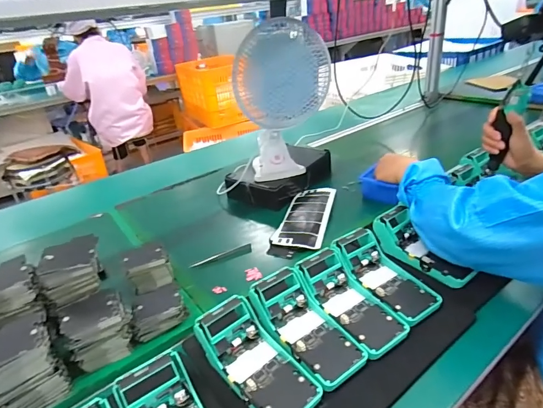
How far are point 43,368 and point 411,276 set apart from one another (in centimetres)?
51.3

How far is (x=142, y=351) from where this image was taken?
0.51m

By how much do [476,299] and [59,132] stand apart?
2732 millimetres

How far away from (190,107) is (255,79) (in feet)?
6.24

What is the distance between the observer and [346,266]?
0.57 m

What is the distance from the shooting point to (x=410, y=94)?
52.99 inches

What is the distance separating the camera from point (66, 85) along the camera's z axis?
7.218 feet

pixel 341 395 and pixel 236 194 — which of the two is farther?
pixel 236 194

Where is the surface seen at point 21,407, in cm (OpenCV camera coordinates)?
(-29.9, 24.3, 43.4)

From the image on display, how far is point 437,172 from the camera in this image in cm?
62.6

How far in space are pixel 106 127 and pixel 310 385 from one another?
85.97 inches

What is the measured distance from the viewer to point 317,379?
17.18 inches

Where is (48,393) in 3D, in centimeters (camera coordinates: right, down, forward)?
(-27.5, 23.4, 44.8)

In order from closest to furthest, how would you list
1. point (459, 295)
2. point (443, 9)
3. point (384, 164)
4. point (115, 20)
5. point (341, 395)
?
1. point (341, 395)
2. point (459, 295)
3. point (384, 164)
4. point (443, 9)
5. point (115, 20)

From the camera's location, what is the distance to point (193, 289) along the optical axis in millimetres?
612

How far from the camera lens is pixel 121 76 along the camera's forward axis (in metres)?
2.12

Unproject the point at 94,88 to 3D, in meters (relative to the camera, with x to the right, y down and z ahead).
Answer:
(-1.028, -0.670, 2.109)

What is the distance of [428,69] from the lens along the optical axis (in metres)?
1.35

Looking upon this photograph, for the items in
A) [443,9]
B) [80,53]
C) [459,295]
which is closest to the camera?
[459,295]

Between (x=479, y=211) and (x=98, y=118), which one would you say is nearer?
(x=479, y=211)

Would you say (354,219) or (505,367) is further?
(354,219)

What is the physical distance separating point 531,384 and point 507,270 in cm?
21.4

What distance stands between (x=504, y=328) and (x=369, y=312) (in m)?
0.18
